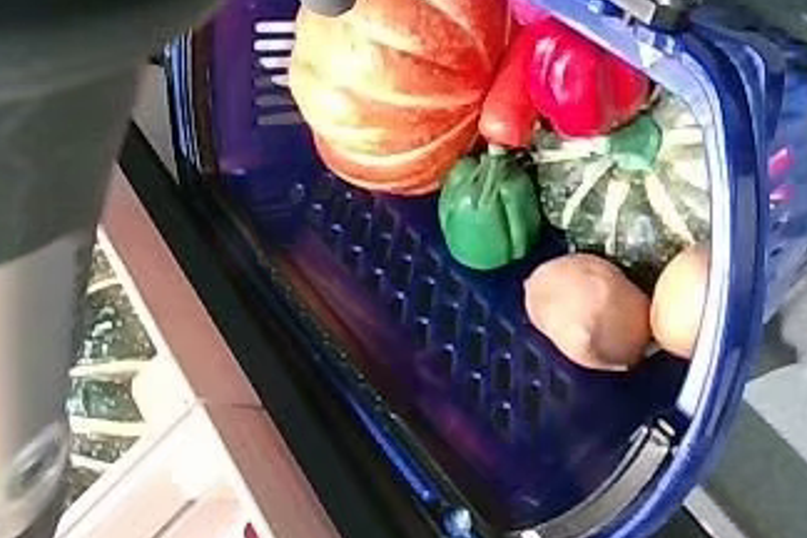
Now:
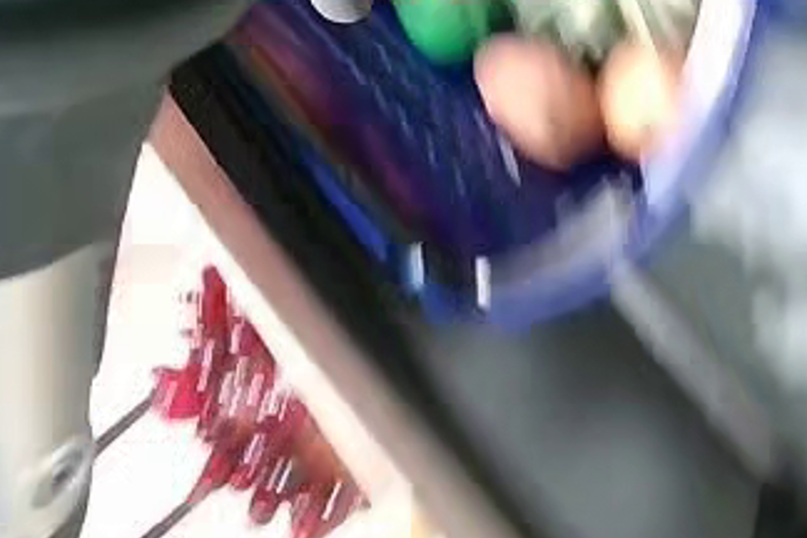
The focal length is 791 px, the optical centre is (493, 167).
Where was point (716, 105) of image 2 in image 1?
[723, 307]
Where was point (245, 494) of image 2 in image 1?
out of view
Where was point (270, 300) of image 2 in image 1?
out of view
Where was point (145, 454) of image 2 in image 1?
out of view
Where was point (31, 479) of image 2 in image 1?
on the gripper
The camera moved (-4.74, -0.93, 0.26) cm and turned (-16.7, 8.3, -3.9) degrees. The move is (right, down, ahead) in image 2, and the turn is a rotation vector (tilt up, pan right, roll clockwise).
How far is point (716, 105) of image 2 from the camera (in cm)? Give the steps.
Match in image 1: (723, 307)
Lens distortion: small
Without the rotation = (723, 307) rotated by (16.7, -8.3, 3.9) degrees = (599, 85)
Parallax in x = 599 - 716 = -117 px
Pixels from centre = 599 - 493 = 106 px
Depth = (focal length * move right - pixels from centre * move ahead) / parallax = (791 * (-4.74) - 106 * 0.26) / (-117) = (-3749.34 - 27.56) / (-117) = -3776.9 / (-117) = 32.3 cm
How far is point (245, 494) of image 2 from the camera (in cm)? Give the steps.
Match in image 1: out of view, so can't triangulate
Estimated depth: about 53.4 cm
